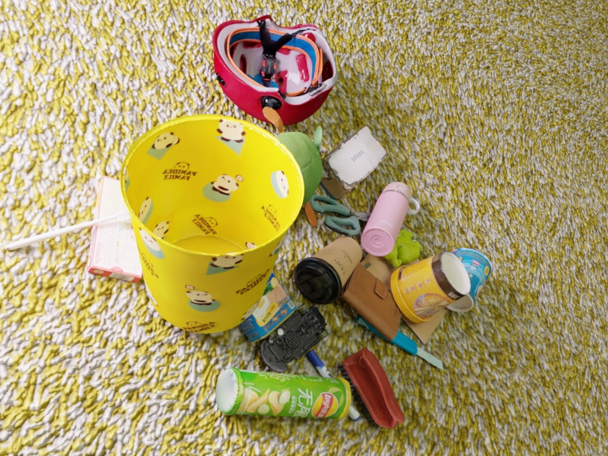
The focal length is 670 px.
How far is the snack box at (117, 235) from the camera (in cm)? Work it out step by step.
Edge pixels: (118, 179), (103, 276)
Actual size across the view ≈ 14.9 cm
Size in the image = √((118 - 103)² + (276 - 179)²) = 98 px
Depth = focal length × actual size / size in the image = 670 × 14.9 / 98 = 101.9 cm
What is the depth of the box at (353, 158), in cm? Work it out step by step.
Edge pixels: (323, 184), (379, 142)
Actual size across the view ≈ 14.3 cm
Size in the image = √((379 - 323)² + (184 - 142)²) = 70 px
Depth = focal length × actual size / size in the image = 670 × 14.3 / 70 = 136.9 cm
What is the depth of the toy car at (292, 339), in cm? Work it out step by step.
Edge pixels: (265, 365), (322, 314)
Actual size across the view ≈ 12.8 cm
Size in the image = √((322 - 265)² + (365 - 314)²) = 76 px
Depth = focal length × actual size / size in the image = 670 × 12.8 / 76 = 112.8 cm
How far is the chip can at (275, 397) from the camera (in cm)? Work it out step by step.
Edge pixels: (215, 390), (351, 397)
Actual size across the view ≈ 21.5 cm
Size in the image = √((351 - 215)² + (397 - 390)²) = 136 px
Depth = focal length × actual size / size in the image = 670 × 21.5 / 136 = 105.9 cm
